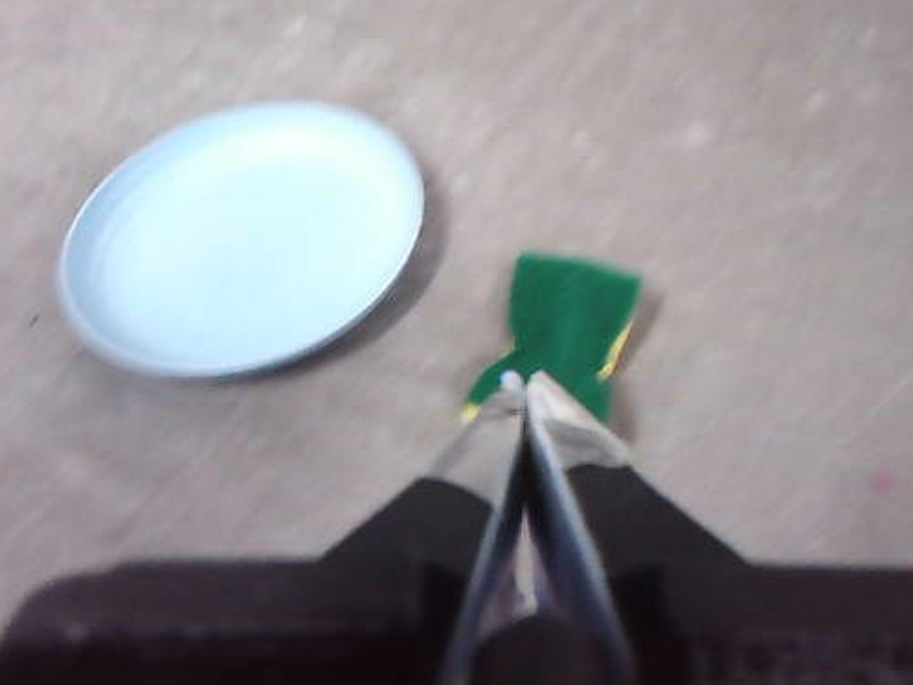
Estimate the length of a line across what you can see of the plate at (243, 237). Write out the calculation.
True span: about 20.4 cm
Edges: (61, 301), (421, 181)
Span in the image = sqrt((421 - 61)^2 + (301 - 181)^2) = 379 px
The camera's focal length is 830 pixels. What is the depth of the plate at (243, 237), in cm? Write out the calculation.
Distance = focal length * true span / span in the image = 830 * 20.4 / 379 = 44.7 cm
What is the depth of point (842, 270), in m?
0.47
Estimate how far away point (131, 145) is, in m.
0.56
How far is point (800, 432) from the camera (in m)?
0.40
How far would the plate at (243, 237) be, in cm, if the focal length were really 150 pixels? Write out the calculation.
Distance = focal length * true span / span in the image = 150 * 20.4 / 379 = 8.1 cm
